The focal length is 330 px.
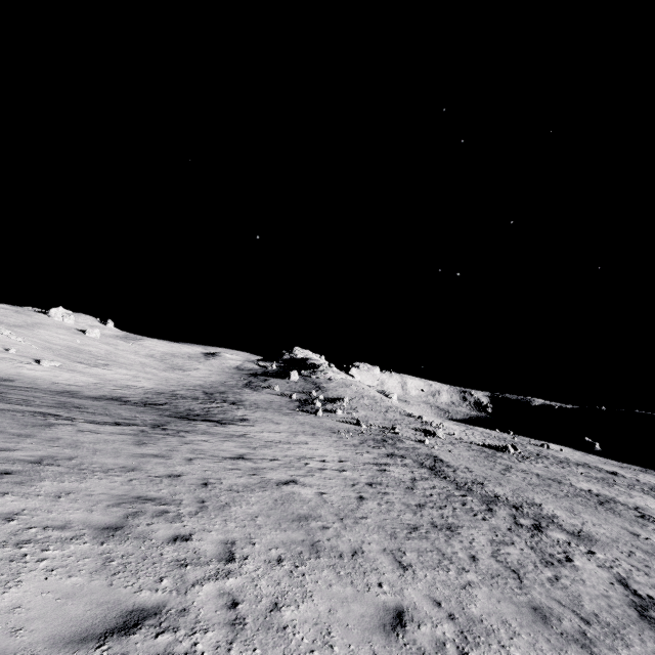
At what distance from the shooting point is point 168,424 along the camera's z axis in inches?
765

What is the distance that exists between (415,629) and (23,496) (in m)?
7.39

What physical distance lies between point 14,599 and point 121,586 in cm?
114

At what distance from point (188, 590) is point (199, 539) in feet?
5.46

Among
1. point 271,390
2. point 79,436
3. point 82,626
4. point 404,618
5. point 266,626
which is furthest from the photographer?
point 271,390

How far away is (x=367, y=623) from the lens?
206 inches

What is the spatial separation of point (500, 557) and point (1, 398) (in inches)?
843

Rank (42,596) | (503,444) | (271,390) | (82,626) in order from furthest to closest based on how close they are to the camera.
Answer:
(271,390), (503,444), (42,596), (82,626)

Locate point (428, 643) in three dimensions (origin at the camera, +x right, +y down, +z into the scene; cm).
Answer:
(159, 497, 516)

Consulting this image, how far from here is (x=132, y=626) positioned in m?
3.89

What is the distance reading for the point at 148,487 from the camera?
27.7ft

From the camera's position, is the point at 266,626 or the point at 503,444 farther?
the point at 503,444

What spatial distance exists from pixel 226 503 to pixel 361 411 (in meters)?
58.1

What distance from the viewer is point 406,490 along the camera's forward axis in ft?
53.3

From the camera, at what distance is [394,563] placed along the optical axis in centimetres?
774

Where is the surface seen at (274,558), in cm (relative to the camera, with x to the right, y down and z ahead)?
(-105, 461, 654)

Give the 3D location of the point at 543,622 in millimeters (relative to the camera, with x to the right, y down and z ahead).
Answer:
(4541, 6195, 6871)

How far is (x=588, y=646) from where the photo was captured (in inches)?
252

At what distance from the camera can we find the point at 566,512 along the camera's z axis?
19812 millimetres

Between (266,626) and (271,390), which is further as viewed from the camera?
(271,390)

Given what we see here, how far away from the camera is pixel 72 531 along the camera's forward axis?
18.0 ft

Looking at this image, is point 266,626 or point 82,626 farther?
point 266,626

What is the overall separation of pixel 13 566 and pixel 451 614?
280 inches
